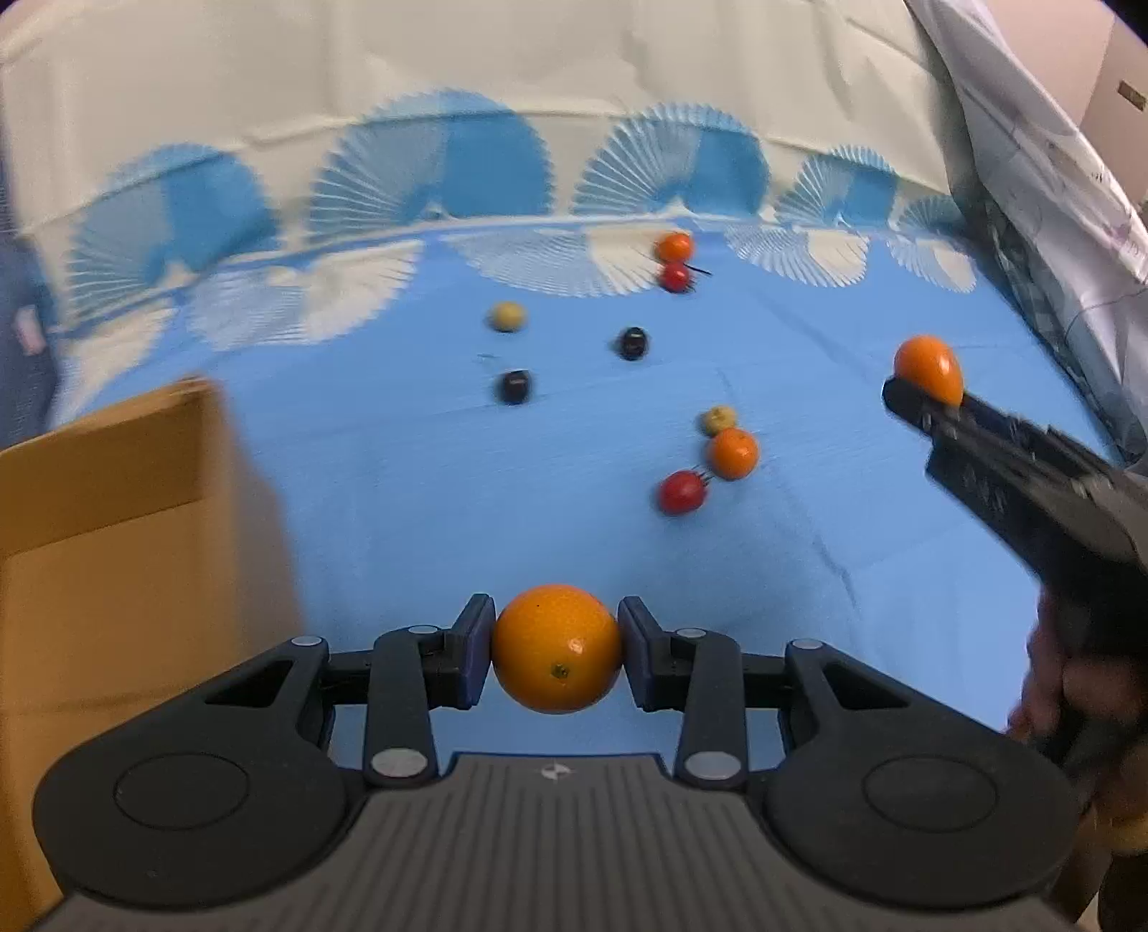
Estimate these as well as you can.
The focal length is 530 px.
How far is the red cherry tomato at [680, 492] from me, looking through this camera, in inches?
14.5in
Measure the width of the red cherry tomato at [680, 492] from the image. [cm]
3.7cm
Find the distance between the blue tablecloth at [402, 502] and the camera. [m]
0.367m
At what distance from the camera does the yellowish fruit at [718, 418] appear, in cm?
41.7cm
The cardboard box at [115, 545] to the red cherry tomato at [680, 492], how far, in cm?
41.7cm
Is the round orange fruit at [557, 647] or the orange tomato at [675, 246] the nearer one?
the round orange fruit
